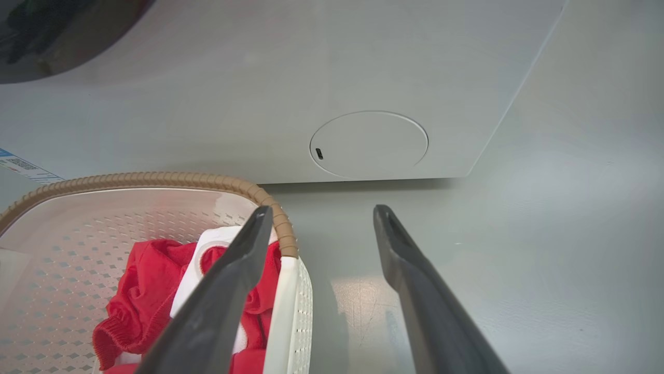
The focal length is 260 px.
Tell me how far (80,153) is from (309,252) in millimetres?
280

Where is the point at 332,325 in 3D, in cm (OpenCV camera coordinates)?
(0.1, 12.8, 27.4)

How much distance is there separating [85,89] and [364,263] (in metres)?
0.30

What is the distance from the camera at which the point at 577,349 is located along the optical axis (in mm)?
225

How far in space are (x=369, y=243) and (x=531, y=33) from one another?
0.761 ft

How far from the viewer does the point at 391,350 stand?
255mm

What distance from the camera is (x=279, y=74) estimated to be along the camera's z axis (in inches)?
7.47

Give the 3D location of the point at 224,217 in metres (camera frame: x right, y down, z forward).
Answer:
(-0.098, 0.010, 0.235)

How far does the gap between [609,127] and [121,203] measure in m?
0.58

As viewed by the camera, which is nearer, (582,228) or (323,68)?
(323,68)

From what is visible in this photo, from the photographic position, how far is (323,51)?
17.4 cm

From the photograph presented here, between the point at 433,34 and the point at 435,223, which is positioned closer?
the point at 433,34

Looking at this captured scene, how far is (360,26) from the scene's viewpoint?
16.0 cm

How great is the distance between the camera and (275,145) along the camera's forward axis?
0.859 feet

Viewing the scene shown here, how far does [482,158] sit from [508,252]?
12.7 cm

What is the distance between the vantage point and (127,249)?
0.30m

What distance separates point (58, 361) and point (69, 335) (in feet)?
0.08

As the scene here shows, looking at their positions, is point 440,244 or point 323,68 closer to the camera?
point 323,68

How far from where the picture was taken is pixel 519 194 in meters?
0.30

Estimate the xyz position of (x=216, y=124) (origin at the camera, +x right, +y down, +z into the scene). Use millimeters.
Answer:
(-107, -76, 236)

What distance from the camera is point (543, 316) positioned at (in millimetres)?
243
